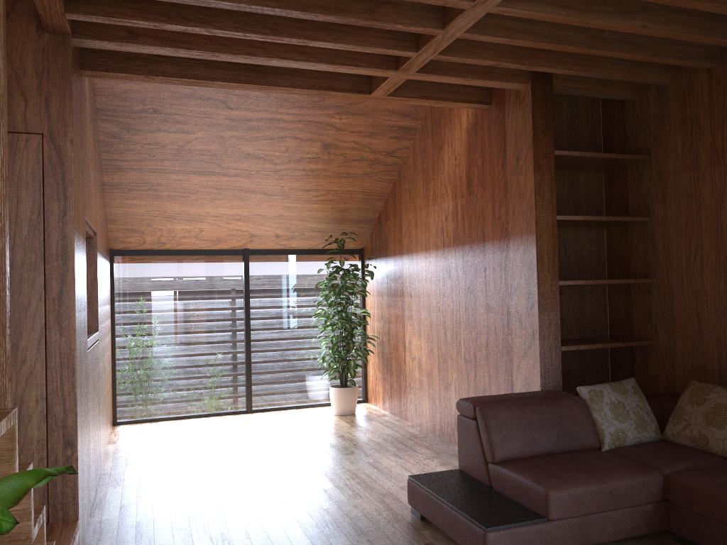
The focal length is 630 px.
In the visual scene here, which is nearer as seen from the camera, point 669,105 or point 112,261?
point 669,105

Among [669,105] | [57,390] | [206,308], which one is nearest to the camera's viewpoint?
[57,390]

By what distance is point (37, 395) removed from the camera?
2687 millimetres

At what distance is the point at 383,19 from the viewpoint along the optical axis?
2.73 m

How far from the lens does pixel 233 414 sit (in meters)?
5.91

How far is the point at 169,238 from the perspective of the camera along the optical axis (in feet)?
18.4

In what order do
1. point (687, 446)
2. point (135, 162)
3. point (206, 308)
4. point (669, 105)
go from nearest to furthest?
point (687, 446) < point (669, 105) < point (135, 162) < point (206, 308)

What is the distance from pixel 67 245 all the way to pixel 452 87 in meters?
2.41

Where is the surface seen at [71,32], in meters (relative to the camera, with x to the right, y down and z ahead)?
(-1.33, -1.07, 2.78)

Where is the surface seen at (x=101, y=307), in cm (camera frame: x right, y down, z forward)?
(-191, 22, 442)

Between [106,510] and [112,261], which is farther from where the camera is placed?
[112,261]

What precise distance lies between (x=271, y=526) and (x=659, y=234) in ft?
9.10

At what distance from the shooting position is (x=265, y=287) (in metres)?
6.07

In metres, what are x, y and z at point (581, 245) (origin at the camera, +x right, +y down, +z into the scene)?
(1.38, -0.20, 4.19)

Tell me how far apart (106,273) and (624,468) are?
160 inches

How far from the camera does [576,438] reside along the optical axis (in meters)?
3.13

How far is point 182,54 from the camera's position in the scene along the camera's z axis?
3.02 m

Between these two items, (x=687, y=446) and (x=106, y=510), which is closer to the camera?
(x=687, y=446)

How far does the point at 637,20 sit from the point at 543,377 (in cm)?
189

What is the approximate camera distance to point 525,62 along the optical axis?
3.30 metres

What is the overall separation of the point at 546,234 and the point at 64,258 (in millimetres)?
2493

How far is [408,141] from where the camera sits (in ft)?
17.0

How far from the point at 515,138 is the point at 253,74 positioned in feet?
5.13
